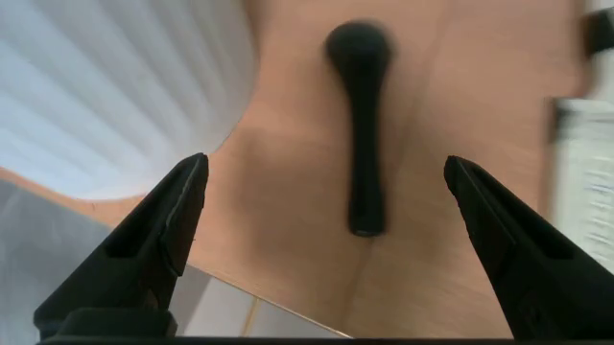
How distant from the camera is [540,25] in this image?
0.249 m

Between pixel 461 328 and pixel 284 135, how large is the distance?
157 millimetres

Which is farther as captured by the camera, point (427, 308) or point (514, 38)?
point (514, 38)

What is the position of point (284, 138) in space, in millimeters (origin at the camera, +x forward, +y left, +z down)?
(214, 13, -22)

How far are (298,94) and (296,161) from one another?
0.050 metres

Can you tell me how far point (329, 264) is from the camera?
7.37 inches

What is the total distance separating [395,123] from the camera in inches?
8.56

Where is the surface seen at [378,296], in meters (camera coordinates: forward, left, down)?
(0.180, -0.043, 0.073)

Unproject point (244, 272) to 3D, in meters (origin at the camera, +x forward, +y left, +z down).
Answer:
(0.189, 0.036, 0.061)

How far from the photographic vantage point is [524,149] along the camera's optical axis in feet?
0.689

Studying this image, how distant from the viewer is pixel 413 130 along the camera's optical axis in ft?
0.709

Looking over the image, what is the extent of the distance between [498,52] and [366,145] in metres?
0.144

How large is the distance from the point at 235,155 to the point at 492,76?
20.0 cm

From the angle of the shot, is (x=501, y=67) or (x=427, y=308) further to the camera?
(x=501, y=67)

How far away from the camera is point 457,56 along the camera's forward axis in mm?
241

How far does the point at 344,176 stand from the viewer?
8.03 inches

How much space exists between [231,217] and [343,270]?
0.077 meters

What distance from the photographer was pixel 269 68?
22.5 centimetres

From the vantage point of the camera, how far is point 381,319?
176 millimetres

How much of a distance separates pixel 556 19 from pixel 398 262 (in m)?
0.241
